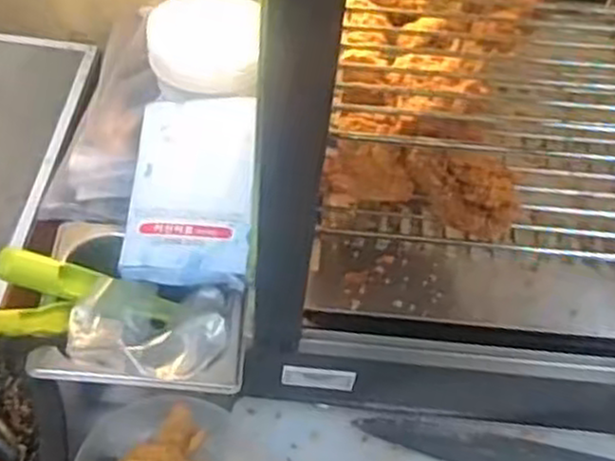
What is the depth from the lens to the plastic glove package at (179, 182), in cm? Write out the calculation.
Opposite edges: (187, 100), (187, 288)
True size across the view ~ 17.4 cm
Size in pixels = 288 - 100 = 188 px
Focal length ~ 770 px
Distance from the camera = focal length * true size / size in pixels = 770 * 17.4 / 188 = 71.3 cm
